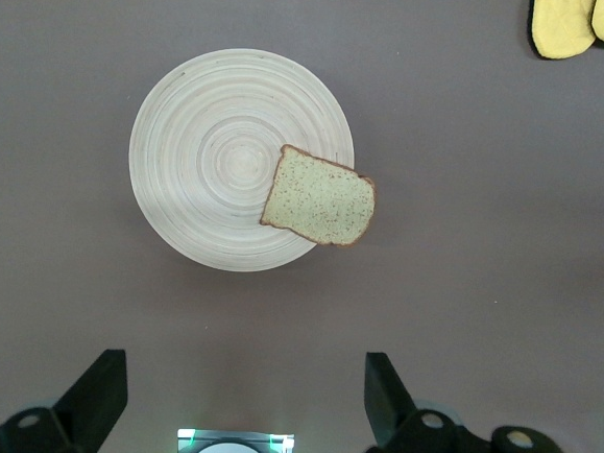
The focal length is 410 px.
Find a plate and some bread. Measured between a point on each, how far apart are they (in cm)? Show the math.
Plate: at (213, 126), depth ≈ 55.8 cm
Bread: at (319, 199), depth ≈ 54.7 cm
Gap in the image plane ≈ 17.7 cm
Depth gap = 55.8 - 54.7 = 1.1 cm
Distance = √(gap in the image plane² + depth gap²) = √(17.7² + 1.1²) = 17.7 cm
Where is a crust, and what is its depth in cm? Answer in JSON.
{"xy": [287, 145], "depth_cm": 55.7}
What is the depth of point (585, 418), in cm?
69.9
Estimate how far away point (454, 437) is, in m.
0.098
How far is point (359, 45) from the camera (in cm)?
55.1
